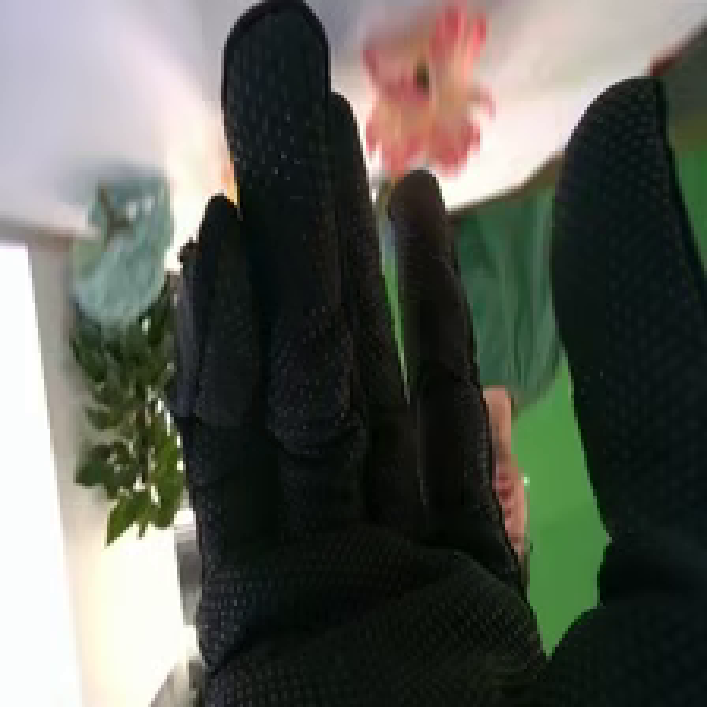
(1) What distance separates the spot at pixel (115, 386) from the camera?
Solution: The distance between the lens and the spot at pixel (115, 386) is 7.8 ft.
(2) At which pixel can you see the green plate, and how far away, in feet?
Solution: This image doesn't seem to have a green plate in it.
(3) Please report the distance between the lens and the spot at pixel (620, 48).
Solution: The camera sees the spot at pixel (620, 48) at a depth of 0.5 ft.
